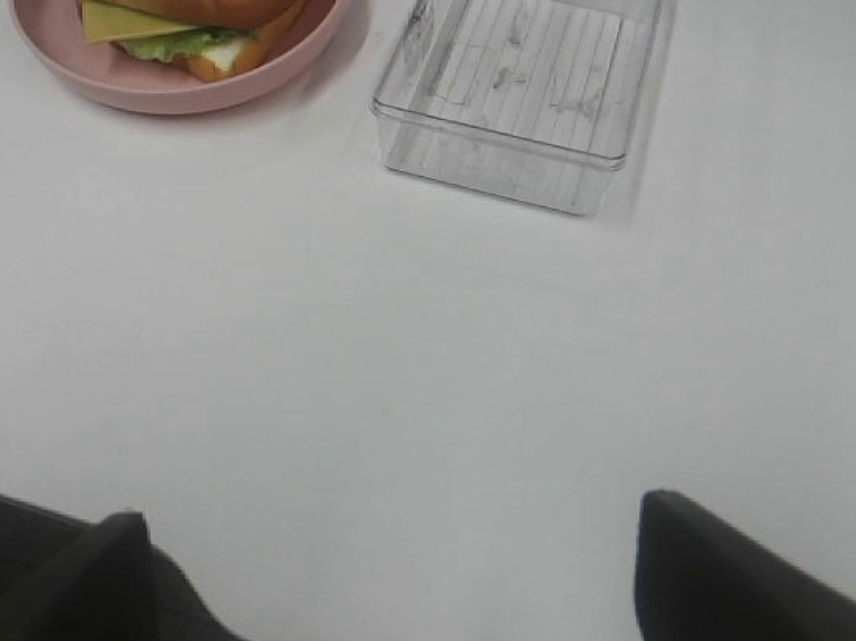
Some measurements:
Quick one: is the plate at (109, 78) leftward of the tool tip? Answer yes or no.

yes

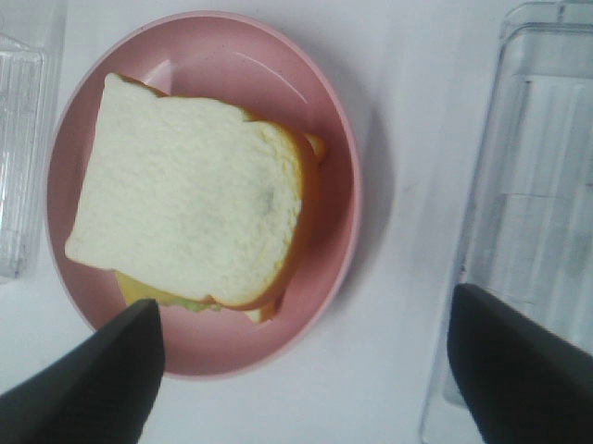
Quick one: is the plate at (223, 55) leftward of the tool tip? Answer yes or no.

yes

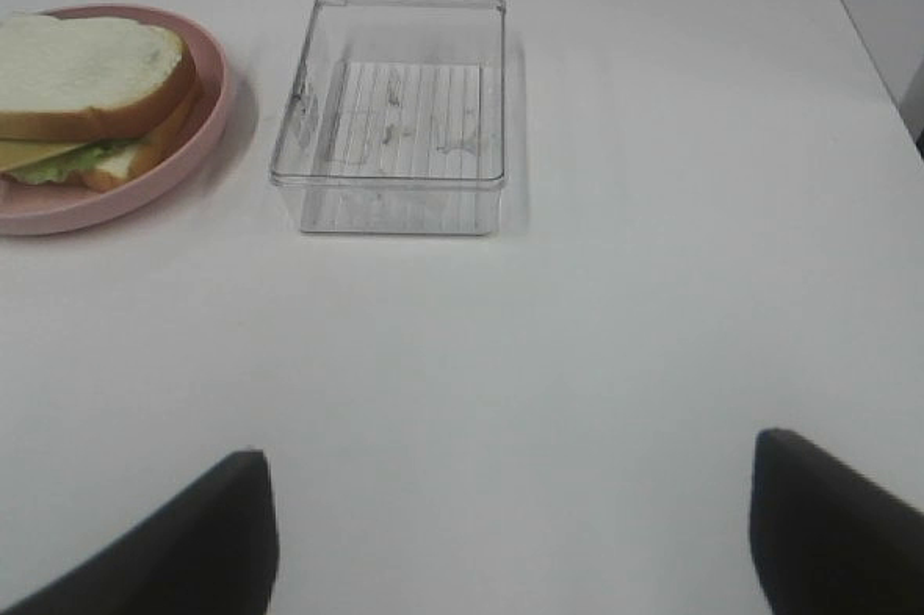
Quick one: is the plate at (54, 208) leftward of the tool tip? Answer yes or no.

yes

